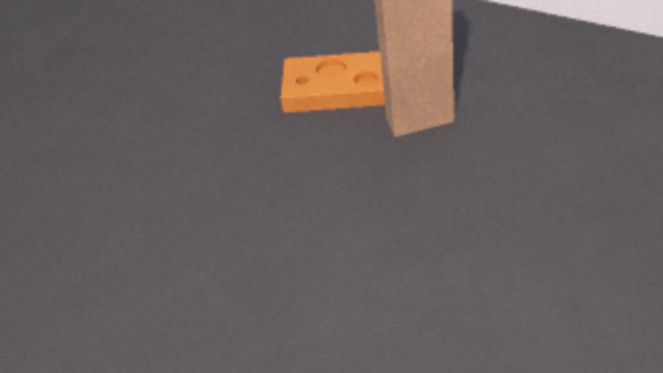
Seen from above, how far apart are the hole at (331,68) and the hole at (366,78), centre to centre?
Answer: Around 35 mm
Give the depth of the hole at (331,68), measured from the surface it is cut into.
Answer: Around 6 mm
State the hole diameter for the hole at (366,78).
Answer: Around 21 mm
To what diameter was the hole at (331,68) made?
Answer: Around 26 mm
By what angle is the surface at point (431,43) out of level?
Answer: Around 90°
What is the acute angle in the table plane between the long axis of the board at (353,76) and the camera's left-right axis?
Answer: Around 1°
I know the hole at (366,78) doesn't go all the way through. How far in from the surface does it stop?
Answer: Around 8 mm
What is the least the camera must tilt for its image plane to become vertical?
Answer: Around 46°
